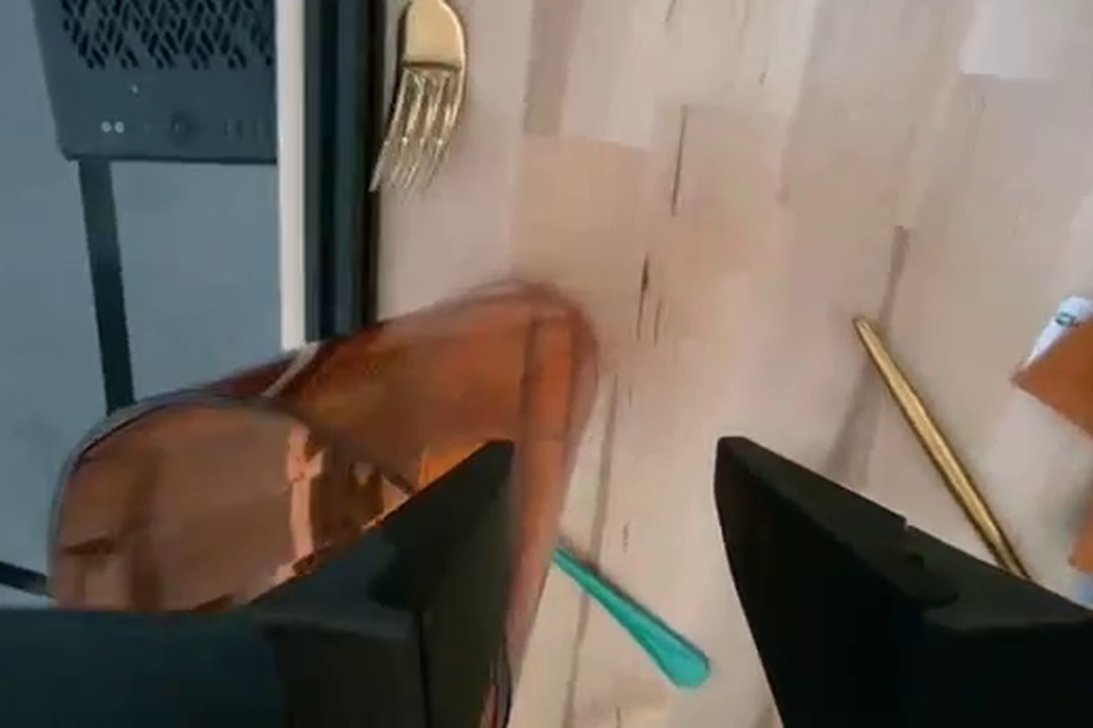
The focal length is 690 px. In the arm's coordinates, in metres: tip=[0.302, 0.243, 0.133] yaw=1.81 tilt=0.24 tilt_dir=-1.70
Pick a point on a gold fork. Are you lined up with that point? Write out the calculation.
Gold fork: pixel (423, 85)
Going straight down, the gripper lands at: (676, 309)
Offset right in the picture: about -0.090 m
Offset up in the picture: about 0.075 m
Picture right, in the arm's axes = (cos(yaw), sin(yaw)) = (cos(1.81), sin(1.81)) = (-0.237, 0.972)
Picture up, in the arm's axes = (-sin(yaw), cos(yaw)) = (-0.972, -0.237)
Move = offset right * picture right + offset up * picture up = -0.090 * (-0.237, 0.972) + 0.075 * (-0.972, -0.237) = (-0.052, -0.105) m
Target = tip + move = (0.302, 0.243) + (-0.052, -0.105) = (0.250, 0.138) m
Length of the move = sqrt((-0.052)^2 + (-0.105)^2) = 0.117 m
Lined up (within 0.02 m)? 0.117 >= 0.02, so no
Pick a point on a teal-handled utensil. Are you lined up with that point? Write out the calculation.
Teal-handled utensil: pixel (631, 627)
Going straight down, the gripper lands at: (676, 309)
Offset right in the picture: about -0.013 m
Offset up in the picture: about -0.135 m
Picture right, in the arm's axes = (cos(yaw), sin(yaw)) = (cos(1.81), sin(1.81)) = (-0.237, 0.972)
Picture up, in the arm's axes = (-sin(yaw), cos(yaw)) = (-0.972, -0.237)
Move = offset right * picture right + offset up * picture up = -0.013 * (-0.237, 0.972) + (-0.135) * (-0.972, -0.237) = (0.134, 0.019) m
Target = tip + move = (0.302, 0.243) + (0.134, 0.019) = (0.436, 0.262) m
Length of the move = sqrt(0.134^2 + 0.019^2) = 0.135 m
Lined up (within 0.02 m)? 0.135 >= 0.02, so no
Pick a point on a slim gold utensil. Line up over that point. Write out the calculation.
Slim gold utensil: pixel (937, 452)
Going straight down, the gripper lands at: (676, 309)
Offset right in the picture: about 0.088 m
Offset up in the picture: about -0.043 m
Picture right, in the arm's axes = (cos(yaw), sin(yaw)) = (cos(1.81), sin(1.81)) = (-0.237, 0.972)
Picture up, in the arm's axes = (-sin(yaw), cos(yaw)) = (-0.972, -0.237)
Move = offset right * picture right + offset up * picture up = 0.088 * (-0.237, 0.972) + (-0.043) * (-0.972, -0.237) = (0.021, 0.096) m
Target = tip + move = (0.302, 0.243) + (0.021, 0.096) = (0.323, 0.339) m
Length of the move = sqrt(0.021^2 + 0.096^2) = 0.098 m
Lined up before moving (within 0.02 m)? 0.098 >= 0.02, so no
